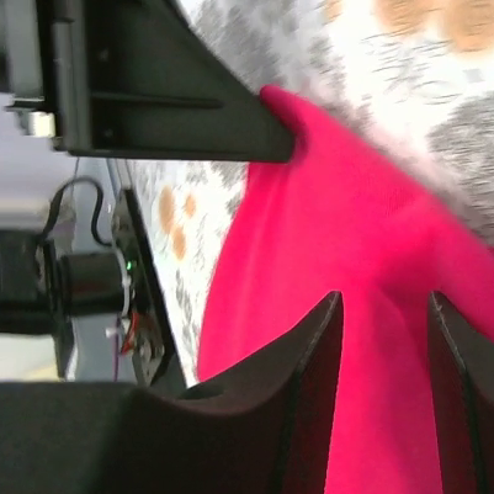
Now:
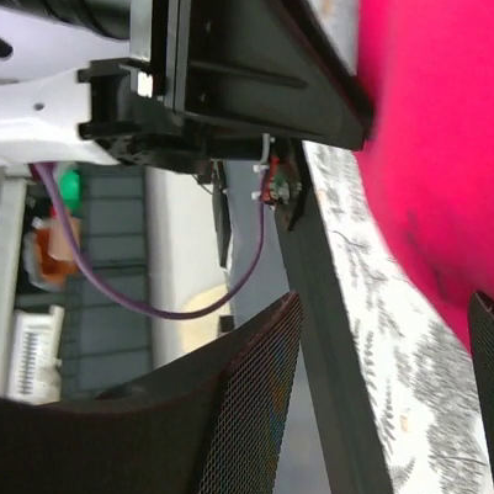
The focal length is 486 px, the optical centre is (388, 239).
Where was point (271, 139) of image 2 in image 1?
[132, 293]
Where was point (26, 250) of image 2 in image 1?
out of view
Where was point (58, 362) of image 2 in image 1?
out of view
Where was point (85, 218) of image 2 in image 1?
out of view
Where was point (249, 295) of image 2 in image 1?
hidden
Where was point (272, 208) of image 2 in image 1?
[130, 350]
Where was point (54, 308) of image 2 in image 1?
out of view
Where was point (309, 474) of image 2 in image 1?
out of view
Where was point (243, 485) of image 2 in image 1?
on the gripper
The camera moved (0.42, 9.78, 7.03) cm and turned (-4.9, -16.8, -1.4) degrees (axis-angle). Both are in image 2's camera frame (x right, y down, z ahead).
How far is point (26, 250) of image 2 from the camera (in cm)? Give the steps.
In image 1: out of view, so can't triangulate
Estimated depth ~ 236.9 cm
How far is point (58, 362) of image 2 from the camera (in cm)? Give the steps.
In image 1: out of view, so can't triangulate
Estimated depth ~ 210.6 cm
